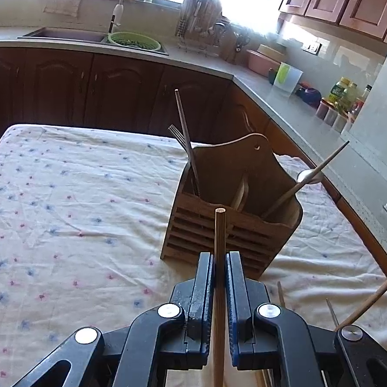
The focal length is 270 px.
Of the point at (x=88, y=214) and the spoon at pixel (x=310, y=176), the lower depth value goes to the spoon at pixel (x=310, y=176).
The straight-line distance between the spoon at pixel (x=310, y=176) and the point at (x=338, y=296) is 22.5 cm.
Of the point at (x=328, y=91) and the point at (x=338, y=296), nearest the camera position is the point at (x=338, y=296).
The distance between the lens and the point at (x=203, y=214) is 30.2 cm.
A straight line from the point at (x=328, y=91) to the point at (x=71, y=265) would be 151.2 cm long.
